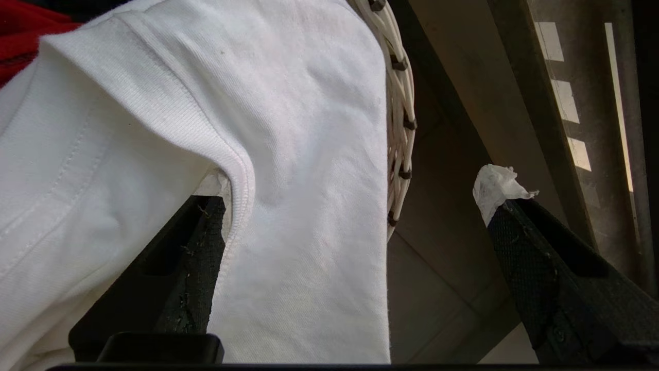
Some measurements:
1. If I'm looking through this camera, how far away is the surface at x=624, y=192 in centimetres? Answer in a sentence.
It's roughly 52.3cm from the lens.
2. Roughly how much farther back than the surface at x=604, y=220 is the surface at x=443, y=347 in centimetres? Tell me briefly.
Approximately 56.7cm.
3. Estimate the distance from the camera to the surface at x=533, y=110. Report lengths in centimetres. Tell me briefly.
Depth: 45.7cm.
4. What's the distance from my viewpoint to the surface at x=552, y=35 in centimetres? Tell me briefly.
34.4cm, roughly.
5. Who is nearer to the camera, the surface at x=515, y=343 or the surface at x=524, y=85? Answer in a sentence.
The closer one is the surface at x=524, y=85.
